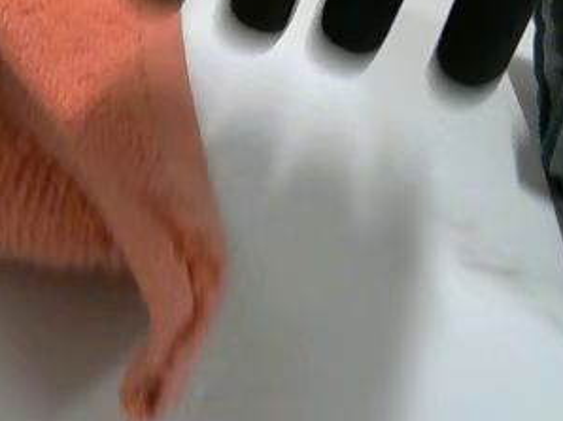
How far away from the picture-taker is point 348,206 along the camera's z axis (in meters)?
0.195

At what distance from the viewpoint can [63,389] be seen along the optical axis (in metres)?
0.126

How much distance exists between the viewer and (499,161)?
0.254 m

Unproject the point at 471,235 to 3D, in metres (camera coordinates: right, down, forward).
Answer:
(0.051, 0.006, 0.211)

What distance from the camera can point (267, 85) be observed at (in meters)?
0.238

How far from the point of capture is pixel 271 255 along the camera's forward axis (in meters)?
0.168

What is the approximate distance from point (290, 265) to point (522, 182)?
0.351 feet

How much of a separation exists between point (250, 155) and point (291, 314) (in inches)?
2.18

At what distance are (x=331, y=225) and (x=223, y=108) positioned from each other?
2.02 inches

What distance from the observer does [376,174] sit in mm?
215

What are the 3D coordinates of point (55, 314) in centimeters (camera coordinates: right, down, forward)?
(-4.1, 1.9, 13.5)

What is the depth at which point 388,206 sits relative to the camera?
0.674ft

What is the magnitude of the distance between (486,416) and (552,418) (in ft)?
0.060

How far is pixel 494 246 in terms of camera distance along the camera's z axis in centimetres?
21.2

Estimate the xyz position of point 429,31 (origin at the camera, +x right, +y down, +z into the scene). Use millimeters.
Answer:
(70, -85, 355)

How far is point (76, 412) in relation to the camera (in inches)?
4.92
